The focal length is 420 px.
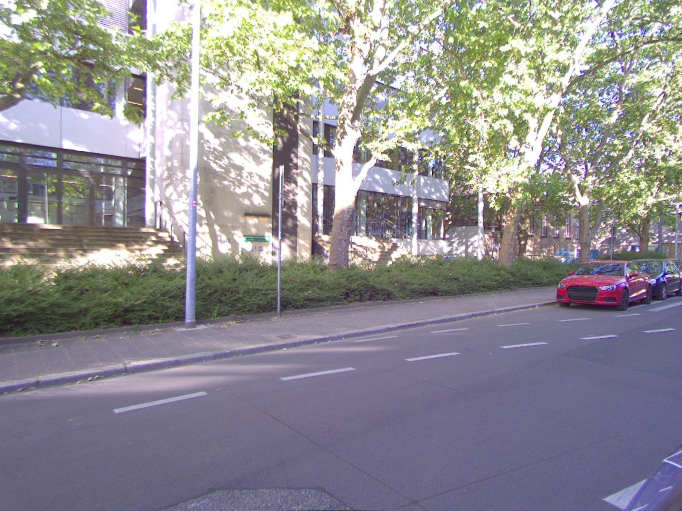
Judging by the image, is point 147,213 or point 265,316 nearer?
point 265,316

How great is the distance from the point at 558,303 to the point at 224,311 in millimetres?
10581

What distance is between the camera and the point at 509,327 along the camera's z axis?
9.01 metres

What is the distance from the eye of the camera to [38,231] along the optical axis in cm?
1348

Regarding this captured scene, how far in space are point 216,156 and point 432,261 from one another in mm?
9360

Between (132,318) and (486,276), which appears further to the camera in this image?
(486,276)

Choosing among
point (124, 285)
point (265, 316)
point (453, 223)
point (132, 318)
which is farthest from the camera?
point (453, 223)

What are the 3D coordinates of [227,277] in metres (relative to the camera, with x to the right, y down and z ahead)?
(-2.50, 0.45, 9.30)

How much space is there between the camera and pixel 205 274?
9273mm

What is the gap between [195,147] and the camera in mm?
7896

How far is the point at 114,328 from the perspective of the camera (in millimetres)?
7283

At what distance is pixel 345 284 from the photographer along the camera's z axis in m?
10.8

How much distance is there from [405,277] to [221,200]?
27.6 ft

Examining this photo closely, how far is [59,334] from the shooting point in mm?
6763

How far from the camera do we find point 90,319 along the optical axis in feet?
23.5

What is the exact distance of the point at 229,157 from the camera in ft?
56.3

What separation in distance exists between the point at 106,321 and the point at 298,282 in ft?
13.9

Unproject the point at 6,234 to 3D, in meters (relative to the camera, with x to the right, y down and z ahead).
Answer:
(-10.13, -0.60, 12.70)

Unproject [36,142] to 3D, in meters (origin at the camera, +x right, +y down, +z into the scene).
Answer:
(-12.31, -4.37, 16.90)

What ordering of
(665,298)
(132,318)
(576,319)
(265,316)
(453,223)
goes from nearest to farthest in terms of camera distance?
(132,318), (265,316), (576,319), (665,298), (453,223)

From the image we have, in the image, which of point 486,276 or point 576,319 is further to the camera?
point 486,276

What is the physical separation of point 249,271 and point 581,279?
965 centimetres

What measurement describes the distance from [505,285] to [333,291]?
831cm
